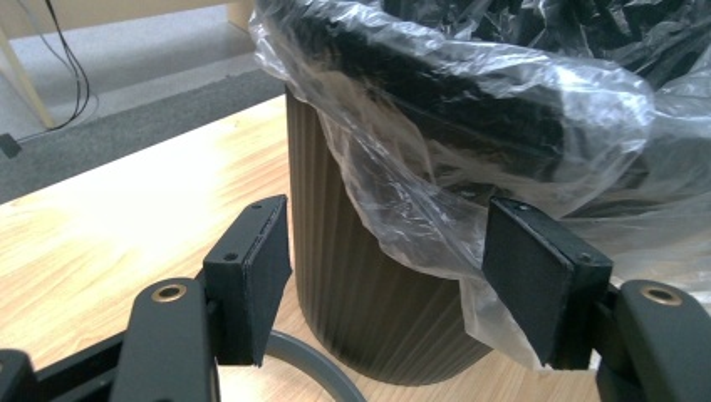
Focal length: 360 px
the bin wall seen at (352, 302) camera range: 21.9 centimeters
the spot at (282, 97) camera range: 55.3 centimeters
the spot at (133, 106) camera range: 152.2 centimeters
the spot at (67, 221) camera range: 35.2 centimeters
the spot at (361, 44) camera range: 7.8 centimeters
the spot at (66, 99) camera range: 149.4 centimeters
